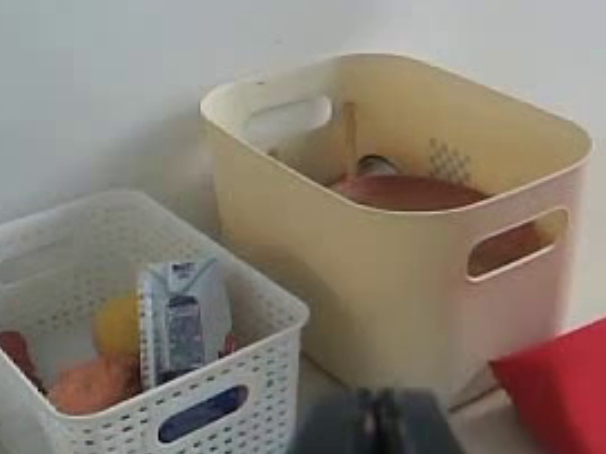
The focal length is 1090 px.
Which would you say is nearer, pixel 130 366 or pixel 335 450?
pixel 335 450

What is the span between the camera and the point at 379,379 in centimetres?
63.7

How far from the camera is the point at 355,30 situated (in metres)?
0.79

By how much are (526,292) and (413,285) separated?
87 millimetres

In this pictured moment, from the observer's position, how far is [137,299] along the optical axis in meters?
0.67

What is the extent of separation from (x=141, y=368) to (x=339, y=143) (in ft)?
0.92

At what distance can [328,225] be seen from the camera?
61.1 cm

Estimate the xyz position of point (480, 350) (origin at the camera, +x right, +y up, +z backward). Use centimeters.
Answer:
(10.3, -7.2, -63.6)

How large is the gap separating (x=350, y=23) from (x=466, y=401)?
0.951 feet

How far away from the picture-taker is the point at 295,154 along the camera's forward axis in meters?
0.81

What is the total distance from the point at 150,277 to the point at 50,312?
140 mm

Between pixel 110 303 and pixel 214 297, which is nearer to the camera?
pixel 214 297

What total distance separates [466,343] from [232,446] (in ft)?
0.47

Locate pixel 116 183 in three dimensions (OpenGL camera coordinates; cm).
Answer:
(-12.5, 3.0, -74.8)

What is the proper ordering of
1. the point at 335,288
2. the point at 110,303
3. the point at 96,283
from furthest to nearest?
1. the point at 96,283
2. the point at 110,303
3. the point at 335,288

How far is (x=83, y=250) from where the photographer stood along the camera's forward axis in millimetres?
730

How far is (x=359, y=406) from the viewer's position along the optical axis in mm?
112

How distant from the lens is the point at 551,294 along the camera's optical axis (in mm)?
655

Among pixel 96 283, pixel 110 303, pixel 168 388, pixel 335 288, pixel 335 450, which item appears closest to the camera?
pixel 335 450

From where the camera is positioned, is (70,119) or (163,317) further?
(70,119)

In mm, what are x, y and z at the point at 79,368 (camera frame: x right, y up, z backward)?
(-118, -74, -593)

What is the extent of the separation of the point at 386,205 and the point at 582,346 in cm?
16.2

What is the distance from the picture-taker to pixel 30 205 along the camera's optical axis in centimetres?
72.4
